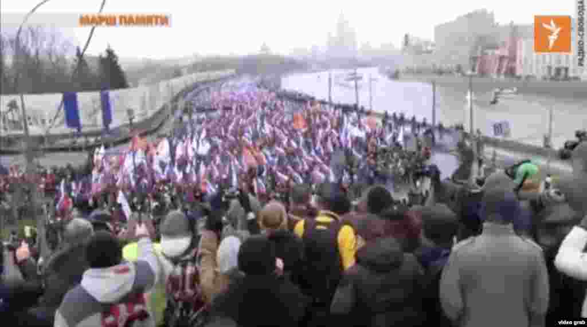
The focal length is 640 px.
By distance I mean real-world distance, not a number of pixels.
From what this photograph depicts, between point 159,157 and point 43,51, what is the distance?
44.0 metres

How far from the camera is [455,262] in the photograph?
217 centimetres

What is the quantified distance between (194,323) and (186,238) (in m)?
0.36

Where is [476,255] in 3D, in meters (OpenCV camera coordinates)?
(0.61, 0.31, 2.13)

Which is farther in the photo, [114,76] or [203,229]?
[114,76]

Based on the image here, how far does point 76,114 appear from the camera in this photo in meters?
29.1

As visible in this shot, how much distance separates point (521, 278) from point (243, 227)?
1748 mm

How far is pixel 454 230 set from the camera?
2.58 m

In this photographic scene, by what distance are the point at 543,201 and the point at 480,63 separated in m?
77.9

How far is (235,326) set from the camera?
225 cm

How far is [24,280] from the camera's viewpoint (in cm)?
242

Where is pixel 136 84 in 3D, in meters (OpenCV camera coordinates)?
(-14.36, -7.22, 58.41)

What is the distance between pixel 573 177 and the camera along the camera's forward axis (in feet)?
8.46

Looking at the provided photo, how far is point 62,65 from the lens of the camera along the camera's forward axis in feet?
175

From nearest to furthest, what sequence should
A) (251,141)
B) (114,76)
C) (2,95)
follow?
(251,141), (2,95), (114,76)

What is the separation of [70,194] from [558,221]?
11571mm

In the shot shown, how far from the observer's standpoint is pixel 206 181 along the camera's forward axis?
43.6 ft

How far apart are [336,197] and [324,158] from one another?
40.6 ft

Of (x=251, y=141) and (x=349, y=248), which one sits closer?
(x=349, y=248)

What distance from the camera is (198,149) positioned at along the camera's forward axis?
16734 mm

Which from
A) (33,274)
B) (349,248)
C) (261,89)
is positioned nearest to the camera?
(349,248)

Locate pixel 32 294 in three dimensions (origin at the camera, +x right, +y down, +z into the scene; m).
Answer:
(-0.96, 0.48, 2.35)

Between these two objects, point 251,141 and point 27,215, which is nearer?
point 27,215
